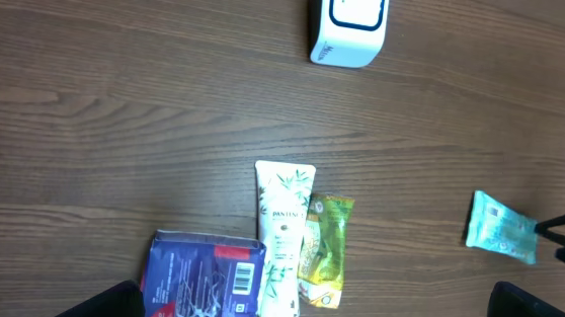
<question>If depth is the z coordinate along the optical axis, pointing away from the lens, is the depth of the black barcode near (244, 271) lower than that of the teal packet near (501, 229)?</question>
<answer>yes</answer>
<question>Suppose the teal packet near (501, 229) is centered in the frame; which way should the camera turn to center the purple pack near (202, 278) instead, left or right?</question>
<answer>left</answer>
<question>To shove the teal packet near (501, 229) toward the middle of the image, which side of it do you press on, right or left?</question>
<answer>right</answer>
<question>Suppose you skip the teal packet near (501, 229) except when it is nearer the camera than the black barcode near (244, 271). Do you skip the teal packet near (501, 229)?</question>
<answer>yes</answer>
<question>Trimming the image upward from its lower edge, which of the white tube near (285, 178) or the teal packet near (501, 229) is the last to be trimmed off?</question>
<answer>the white tube</answer>
